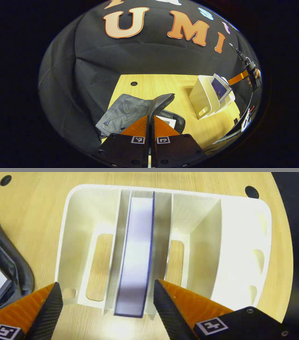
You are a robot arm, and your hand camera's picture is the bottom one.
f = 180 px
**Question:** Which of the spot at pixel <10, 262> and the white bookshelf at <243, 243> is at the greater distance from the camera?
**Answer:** The spot at pixel <10, 262>.

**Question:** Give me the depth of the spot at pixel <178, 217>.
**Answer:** 0.343 meters.

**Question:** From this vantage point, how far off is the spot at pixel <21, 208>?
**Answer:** 0.423 meters.

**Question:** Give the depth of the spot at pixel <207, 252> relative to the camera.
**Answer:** 0.316 meters.

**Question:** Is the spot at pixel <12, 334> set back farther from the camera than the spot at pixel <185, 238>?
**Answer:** No.

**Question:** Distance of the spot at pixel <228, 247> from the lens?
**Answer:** 0.265 meters.

